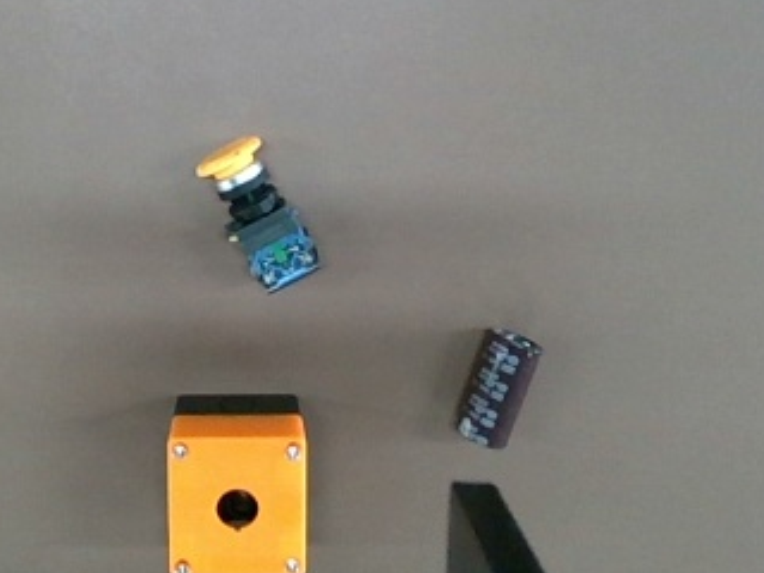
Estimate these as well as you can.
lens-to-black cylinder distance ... 51.0 cm.
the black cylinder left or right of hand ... Right.
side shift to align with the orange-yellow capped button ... 2.2 cm to the right.
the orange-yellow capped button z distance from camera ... 49.8 cm.
